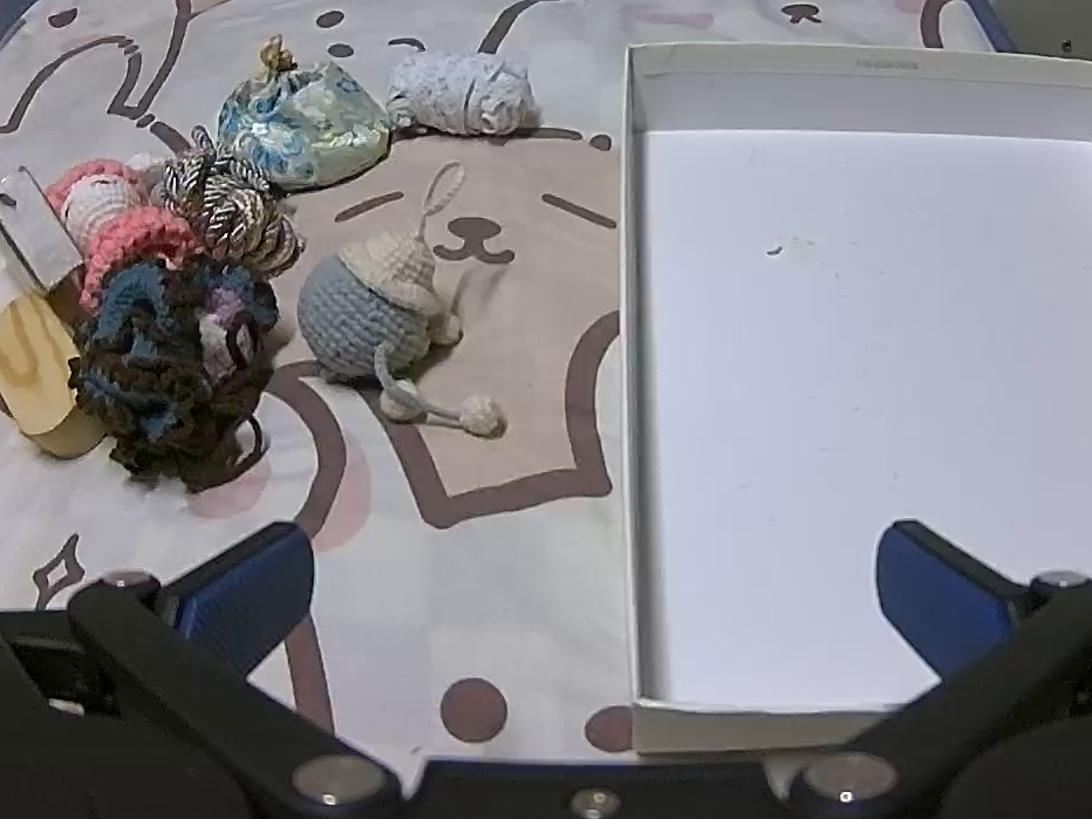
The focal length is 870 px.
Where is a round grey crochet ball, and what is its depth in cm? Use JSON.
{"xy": [346, 316], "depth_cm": 30.8}
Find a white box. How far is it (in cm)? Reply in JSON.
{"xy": [964, 295], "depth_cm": 35.3}
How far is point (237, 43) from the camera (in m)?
0.531
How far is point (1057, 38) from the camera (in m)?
0.506
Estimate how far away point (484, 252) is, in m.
0.380
